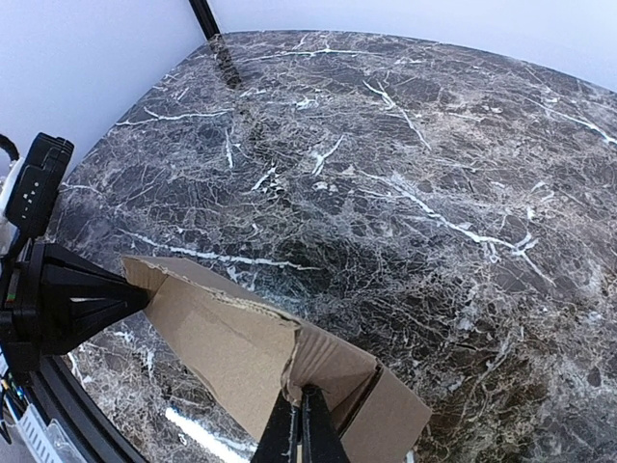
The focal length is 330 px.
**How far away does the spot at pixel (x=45, y=408) sit from the point where this was shot? Use millimetres.**
274

**How far away does the spot at pixel (x=363, y=190) sit from the point where this was shot? Use millimetres.**
337

**How far away does the spot at pixel (x=567, y=132) sit from the point where this was shot? Use millimetres.**
312

